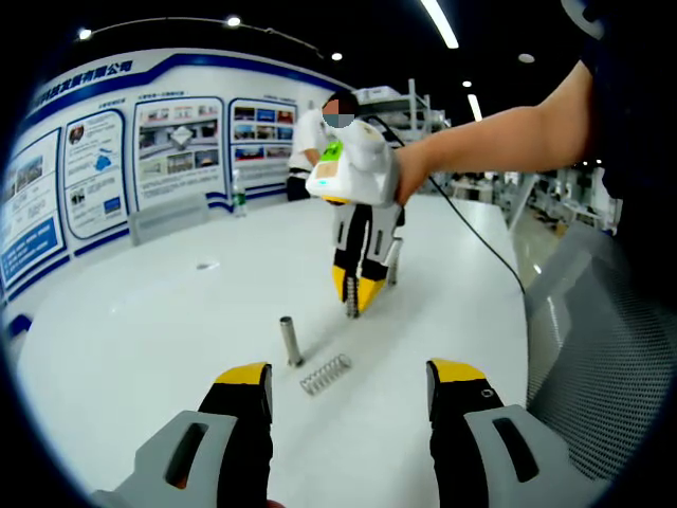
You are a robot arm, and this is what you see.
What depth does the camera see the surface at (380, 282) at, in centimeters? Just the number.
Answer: 24.8
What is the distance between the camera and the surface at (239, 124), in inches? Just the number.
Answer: 71.4
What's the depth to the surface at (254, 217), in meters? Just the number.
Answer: 0.908
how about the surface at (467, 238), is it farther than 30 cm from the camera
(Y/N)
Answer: Y
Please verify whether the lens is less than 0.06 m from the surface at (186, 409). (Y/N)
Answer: N
